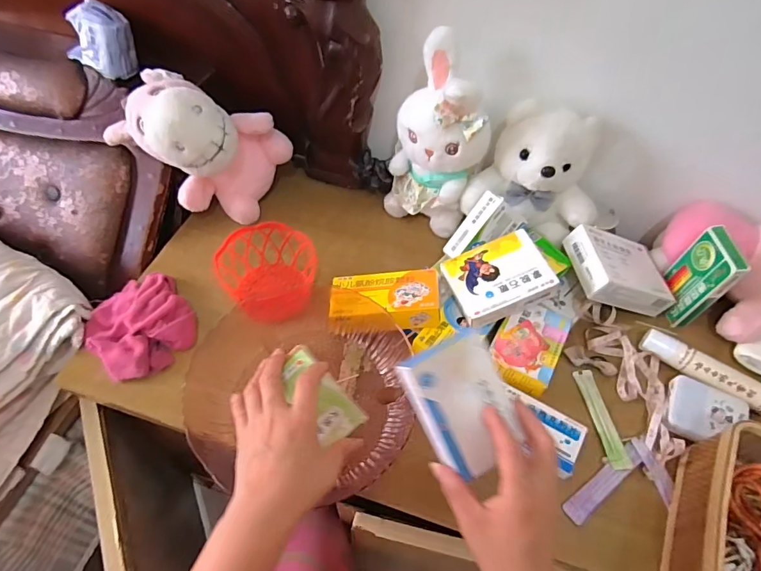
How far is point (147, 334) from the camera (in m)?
0.574
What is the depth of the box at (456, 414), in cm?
39.2
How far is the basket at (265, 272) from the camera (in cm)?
61.8
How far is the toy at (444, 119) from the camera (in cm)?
63.3
